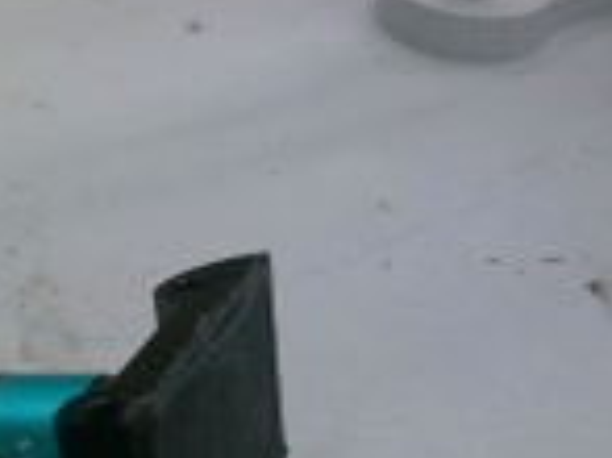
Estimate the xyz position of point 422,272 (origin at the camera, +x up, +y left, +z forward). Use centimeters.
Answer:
(-1.0, -2.8, 21.0)

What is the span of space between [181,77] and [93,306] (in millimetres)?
95

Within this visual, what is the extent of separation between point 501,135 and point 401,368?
0.10 metres

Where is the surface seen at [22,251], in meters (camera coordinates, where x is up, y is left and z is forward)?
(-0.006, 0.060, 0.212)

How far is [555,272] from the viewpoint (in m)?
0.21

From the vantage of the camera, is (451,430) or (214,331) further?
(451,430)

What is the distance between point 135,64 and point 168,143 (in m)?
0.04

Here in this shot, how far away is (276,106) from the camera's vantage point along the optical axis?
26.2cm

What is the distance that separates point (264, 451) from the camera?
10.4 cm

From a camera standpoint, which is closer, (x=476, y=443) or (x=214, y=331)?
(x=214, y=331)

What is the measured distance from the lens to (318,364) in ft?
0.61

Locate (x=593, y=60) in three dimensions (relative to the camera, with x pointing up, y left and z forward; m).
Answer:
(0.056, -0.095, 0.293)

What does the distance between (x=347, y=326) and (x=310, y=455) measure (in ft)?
0.12

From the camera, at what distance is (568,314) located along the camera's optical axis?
20.0 centimetres

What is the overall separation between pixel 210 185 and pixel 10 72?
0.245 ft

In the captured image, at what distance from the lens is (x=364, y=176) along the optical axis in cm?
23.8

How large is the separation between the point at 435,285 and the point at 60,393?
0.429ft

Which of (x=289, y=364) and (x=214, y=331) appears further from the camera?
(x=289, y=364)

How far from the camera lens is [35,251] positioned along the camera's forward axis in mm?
212

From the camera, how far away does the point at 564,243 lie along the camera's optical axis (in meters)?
0.22

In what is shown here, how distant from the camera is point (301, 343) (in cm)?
19.2
